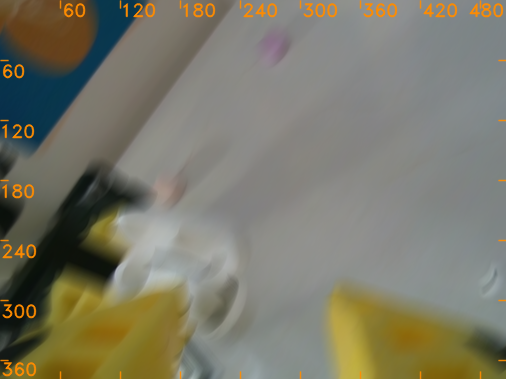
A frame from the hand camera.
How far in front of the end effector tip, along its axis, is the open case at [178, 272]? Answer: 24 mm.
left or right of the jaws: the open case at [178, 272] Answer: Left.
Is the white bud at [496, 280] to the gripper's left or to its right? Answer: Right.
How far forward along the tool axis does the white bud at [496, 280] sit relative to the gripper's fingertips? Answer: 155 mm.
